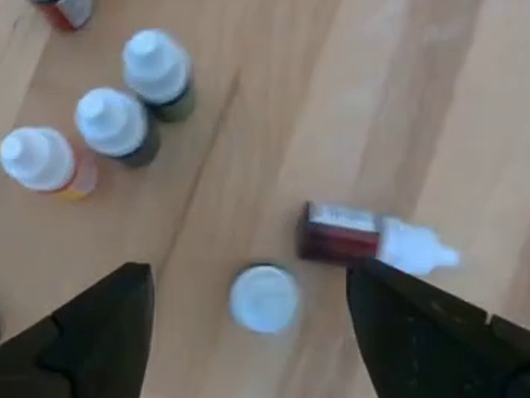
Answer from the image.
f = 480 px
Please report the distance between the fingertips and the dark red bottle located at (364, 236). 2 in
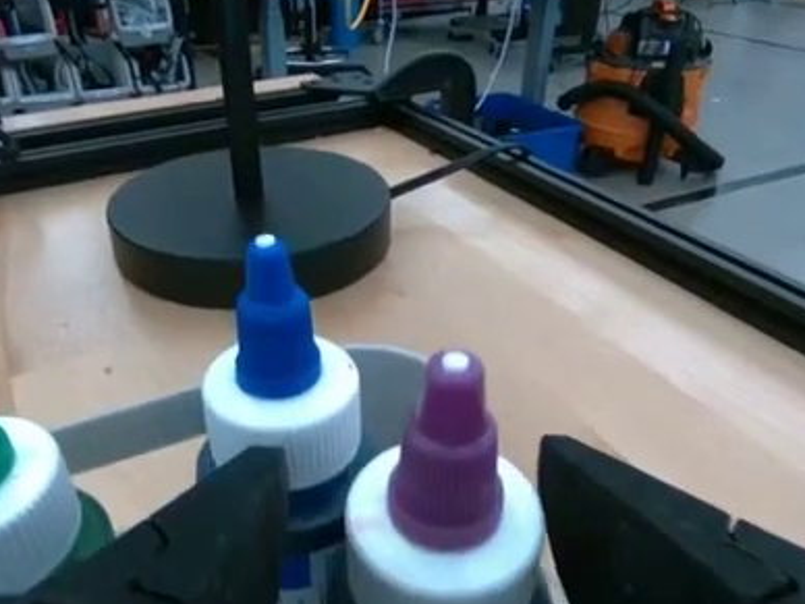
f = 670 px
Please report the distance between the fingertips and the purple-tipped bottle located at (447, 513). 1 in
